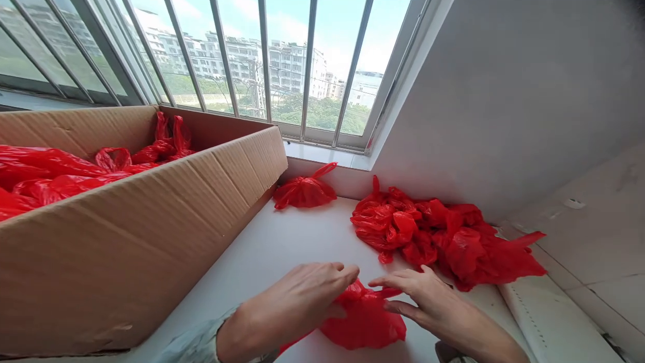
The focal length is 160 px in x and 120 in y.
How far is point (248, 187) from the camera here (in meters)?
0.316

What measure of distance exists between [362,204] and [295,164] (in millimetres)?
276

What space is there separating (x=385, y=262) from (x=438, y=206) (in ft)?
0.691

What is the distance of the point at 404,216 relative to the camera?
1.073 ft

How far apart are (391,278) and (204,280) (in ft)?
1.179

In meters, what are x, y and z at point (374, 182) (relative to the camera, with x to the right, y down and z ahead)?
(0.165, 0.002, 0.499)

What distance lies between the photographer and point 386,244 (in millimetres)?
392

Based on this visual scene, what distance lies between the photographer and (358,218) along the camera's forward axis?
0.443m

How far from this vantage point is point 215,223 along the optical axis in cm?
24.5

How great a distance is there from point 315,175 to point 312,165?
0.049 m

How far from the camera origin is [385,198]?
1.727 feet

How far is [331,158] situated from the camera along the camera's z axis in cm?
66.3

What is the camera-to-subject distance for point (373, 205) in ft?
1.558

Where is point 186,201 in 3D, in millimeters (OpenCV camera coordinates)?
(-163, 32, 210)

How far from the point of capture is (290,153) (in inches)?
27.66

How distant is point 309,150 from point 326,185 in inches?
9.68

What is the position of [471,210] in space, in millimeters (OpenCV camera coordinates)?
(430, 112, 438)
